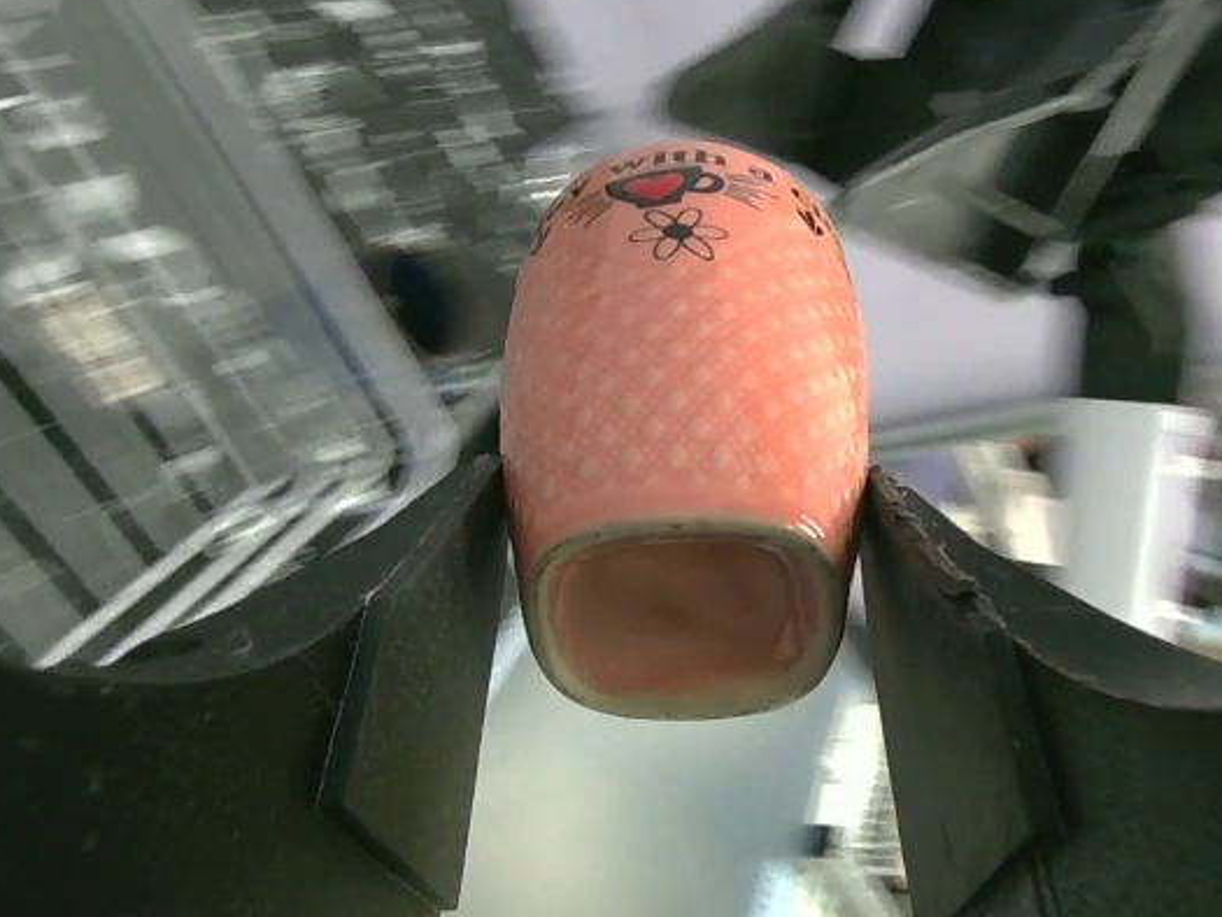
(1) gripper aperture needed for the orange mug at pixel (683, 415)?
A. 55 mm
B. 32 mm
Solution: A
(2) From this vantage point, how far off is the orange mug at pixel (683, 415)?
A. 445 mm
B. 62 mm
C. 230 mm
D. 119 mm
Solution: D
